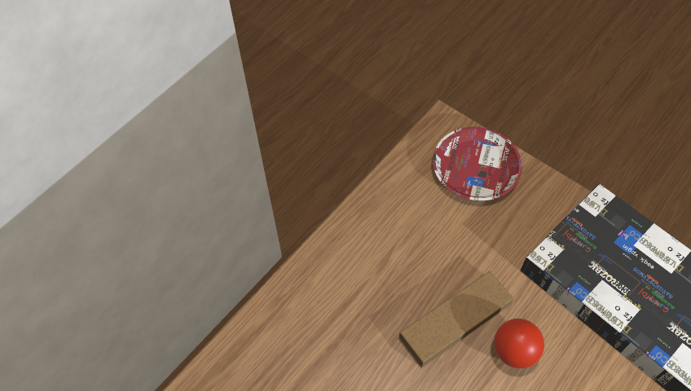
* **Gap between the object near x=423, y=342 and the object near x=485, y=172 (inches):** 3.0
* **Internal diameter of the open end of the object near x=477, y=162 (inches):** 3.3
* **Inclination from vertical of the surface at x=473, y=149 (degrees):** 90
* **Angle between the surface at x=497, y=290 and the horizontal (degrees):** 0
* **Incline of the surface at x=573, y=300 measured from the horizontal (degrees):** 89
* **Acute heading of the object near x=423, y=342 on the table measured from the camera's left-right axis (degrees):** 35
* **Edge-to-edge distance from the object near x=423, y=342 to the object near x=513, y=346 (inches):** 0.6
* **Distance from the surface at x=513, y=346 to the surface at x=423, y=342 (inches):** 3.1
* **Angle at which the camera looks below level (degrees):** 59
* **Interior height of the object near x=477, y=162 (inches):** 0.4
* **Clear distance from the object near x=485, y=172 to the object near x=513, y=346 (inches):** 5.1
